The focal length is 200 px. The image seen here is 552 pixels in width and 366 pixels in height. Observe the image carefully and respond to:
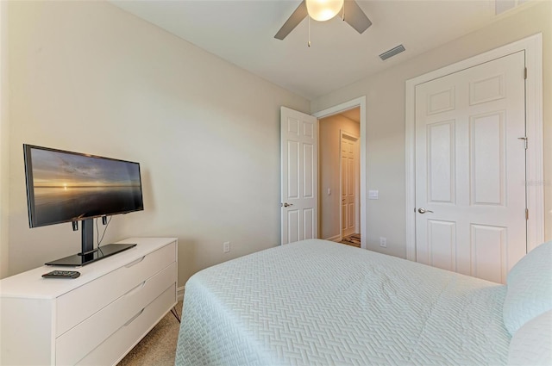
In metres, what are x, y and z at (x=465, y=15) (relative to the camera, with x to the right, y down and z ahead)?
(1.67, -1.48, 1.75)

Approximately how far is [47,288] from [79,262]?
0.80ft

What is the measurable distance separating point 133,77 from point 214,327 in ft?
6.82

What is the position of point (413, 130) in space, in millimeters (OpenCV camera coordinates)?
(1600, -612, 2314)

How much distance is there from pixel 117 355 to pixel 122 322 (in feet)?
0.57

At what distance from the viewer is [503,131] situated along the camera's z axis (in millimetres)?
1769

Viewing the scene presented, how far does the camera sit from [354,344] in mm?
649

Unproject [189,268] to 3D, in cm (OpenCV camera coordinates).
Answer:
(-93, 91, 212)

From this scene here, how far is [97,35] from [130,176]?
1166 mm

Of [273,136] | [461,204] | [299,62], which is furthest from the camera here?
[273,136]

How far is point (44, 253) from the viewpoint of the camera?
4.39 ft

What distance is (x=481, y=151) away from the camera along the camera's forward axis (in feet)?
6.18

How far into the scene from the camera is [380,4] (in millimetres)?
1646

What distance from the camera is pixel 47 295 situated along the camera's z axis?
33.8 inches

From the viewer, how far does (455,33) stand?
1953 millimetres

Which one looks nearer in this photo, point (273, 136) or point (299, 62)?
point (299, 62)

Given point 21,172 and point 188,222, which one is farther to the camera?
point 188,222

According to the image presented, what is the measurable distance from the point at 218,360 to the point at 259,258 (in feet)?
2.03

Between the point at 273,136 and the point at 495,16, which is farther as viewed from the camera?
the point at 273,136

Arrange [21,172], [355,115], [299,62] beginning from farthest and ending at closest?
[355,115] > [299,62] > [21,172]

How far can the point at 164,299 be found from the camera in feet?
5.16

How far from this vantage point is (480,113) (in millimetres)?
1886

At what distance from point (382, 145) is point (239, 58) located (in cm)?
210
